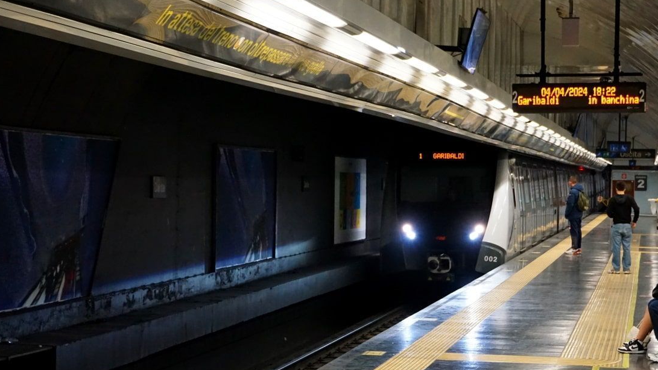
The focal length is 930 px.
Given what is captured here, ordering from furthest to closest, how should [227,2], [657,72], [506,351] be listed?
[657,72] > [506,351] > [227,2]

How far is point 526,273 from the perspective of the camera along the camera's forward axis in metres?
14.3

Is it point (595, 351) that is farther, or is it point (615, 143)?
point (615, 143)

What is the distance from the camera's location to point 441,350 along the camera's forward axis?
7853mm

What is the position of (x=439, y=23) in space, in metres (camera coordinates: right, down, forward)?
(1.75, -2.56, 14.81)

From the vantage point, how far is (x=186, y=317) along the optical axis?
32.6ft

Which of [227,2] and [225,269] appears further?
[225,269]

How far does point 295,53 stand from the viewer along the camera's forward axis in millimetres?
7527

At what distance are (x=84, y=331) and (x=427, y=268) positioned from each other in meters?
8.33

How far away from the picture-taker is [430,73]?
1057 cm

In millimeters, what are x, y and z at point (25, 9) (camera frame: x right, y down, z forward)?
(-1445, -834, 4466)

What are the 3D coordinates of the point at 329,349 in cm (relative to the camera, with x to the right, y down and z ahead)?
(0, 213, 1191)

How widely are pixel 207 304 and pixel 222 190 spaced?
184 centimetres

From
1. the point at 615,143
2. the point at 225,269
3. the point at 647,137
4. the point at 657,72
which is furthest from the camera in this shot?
the point at 647,137

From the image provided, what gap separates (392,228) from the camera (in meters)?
15.9

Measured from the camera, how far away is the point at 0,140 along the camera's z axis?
761 centimetres

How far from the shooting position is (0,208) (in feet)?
25.3

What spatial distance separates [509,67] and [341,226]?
7.55 meters

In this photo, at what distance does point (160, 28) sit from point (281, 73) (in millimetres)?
2130

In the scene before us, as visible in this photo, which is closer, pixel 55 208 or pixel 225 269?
pixel 55 208

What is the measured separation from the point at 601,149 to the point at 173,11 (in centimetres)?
4037

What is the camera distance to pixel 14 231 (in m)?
7.96

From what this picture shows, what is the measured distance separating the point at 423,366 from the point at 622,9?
9298mm
